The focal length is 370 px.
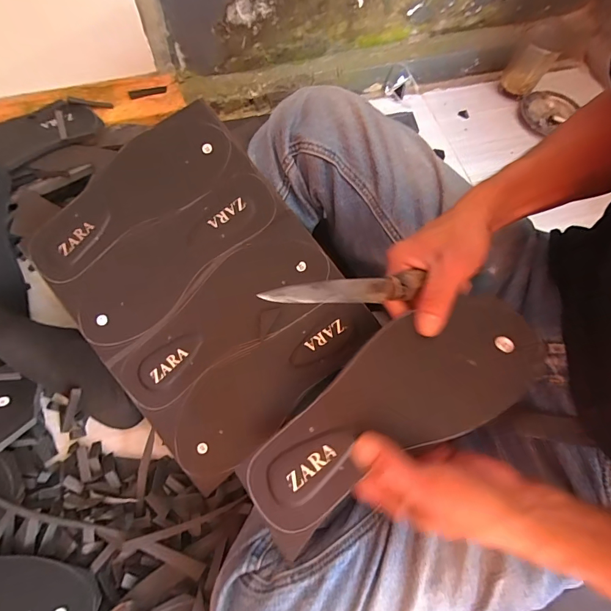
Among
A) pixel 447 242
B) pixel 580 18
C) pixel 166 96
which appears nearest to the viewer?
pixel 447 242

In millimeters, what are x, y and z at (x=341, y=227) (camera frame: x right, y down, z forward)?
(42, -90, 431)

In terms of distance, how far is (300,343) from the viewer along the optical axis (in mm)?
399

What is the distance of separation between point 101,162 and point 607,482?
2.264 ft

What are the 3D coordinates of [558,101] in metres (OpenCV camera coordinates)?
(0.469, -0.378, 0.688)

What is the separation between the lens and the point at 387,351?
11.96 inches

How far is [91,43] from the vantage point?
1.715 feet

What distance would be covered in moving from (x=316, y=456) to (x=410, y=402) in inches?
3.39

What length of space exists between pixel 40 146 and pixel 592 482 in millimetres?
761

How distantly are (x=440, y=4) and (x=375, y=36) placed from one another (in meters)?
0.120

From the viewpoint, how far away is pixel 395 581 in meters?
0.290

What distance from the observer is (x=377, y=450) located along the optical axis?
0.862 ft

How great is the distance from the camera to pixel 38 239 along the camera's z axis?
0.407 meters

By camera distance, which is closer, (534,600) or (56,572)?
(534,600)

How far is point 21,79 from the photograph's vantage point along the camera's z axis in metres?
0.541

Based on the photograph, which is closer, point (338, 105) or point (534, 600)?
point (534, 600)

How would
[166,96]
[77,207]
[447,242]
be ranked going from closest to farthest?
[447,242] < [77,207] < [166,96]

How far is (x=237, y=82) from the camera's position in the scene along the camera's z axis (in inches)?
24.38

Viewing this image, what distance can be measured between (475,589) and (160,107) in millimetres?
726

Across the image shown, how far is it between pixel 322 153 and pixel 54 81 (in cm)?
45.7

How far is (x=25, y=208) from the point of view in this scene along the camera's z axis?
0.487 m

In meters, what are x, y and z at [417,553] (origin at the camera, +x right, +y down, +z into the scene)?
(0.091, 0.202, 0.302)
